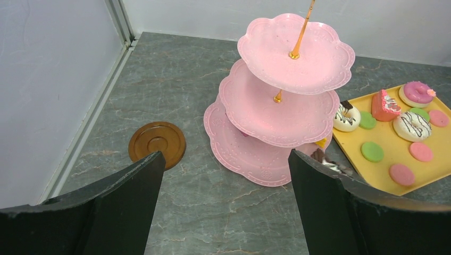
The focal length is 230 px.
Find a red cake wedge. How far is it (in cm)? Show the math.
Pixel: (385, 104)
Edge pixels: (373, 94), (392, 119)
Size in pixels = sqrt((392 - 373)^2 + (119 - 94)^2) = 31 px
Physical size: about 7.3 cm
Distance from the camera = focal length * physical size / size in pixels = 230 * 7.3 / 31 = 54.2 cm
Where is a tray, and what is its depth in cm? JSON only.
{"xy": [393, 154], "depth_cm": 47.3}
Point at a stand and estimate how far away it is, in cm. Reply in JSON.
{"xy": [276, 111], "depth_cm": 39.1}
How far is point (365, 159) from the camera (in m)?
0.46
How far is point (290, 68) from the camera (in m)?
0.30
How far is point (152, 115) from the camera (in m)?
0.50
